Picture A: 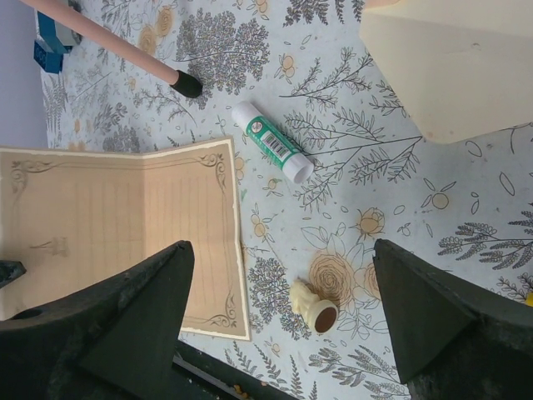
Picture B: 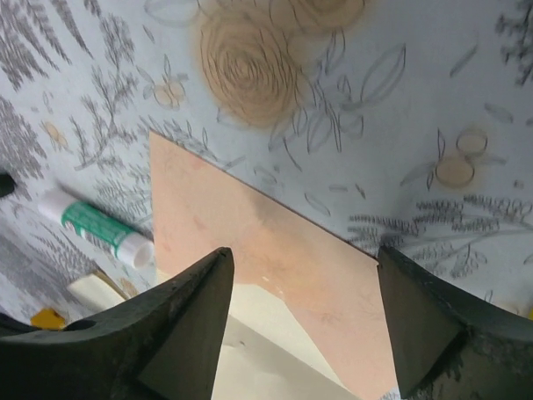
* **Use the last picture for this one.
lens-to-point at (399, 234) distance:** 13.7 cm
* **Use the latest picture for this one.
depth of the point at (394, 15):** 9.8 cm
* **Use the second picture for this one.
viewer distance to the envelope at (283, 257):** 18.3 cm
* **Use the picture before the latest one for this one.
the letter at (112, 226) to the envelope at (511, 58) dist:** 36.4 cm
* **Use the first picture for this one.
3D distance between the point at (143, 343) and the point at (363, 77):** 19.9 cm
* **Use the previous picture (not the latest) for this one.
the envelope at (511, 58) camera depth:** 17.1 cm
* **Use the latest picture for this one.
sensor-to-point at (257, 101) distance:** 13.9 cm
